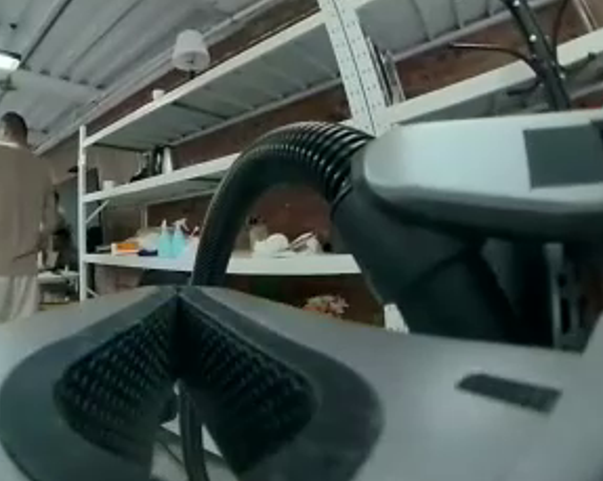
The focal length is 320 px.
what is distance between the spot at (120, 26) and the spot at (68, 87)
In cm, please. No need to be exact. Write numbers in words.
=> one hundred twenty-four centimetres
The spot at (68, 87) — depth in cm? No need to be exact. Write numbers in words.
=> two hundred fifty-four centimetres
Quick one: depth of the spot at (185, 116) in cm? No need to be exact. Write numbers in words.
=> one hundred seventy-six centimetres
